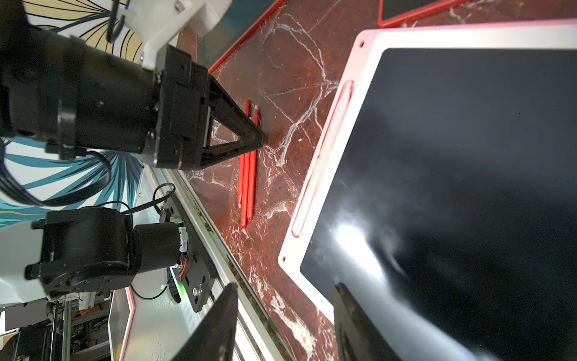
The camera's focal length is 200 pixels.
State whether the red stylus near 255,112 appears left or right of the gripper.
Left.
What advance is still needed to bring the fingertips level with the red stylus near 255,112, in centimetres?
16.9cm.
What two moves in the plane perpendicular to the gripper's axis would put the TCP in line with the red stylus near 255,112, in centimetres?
Left: 3.3cm and up: 4.8cm.
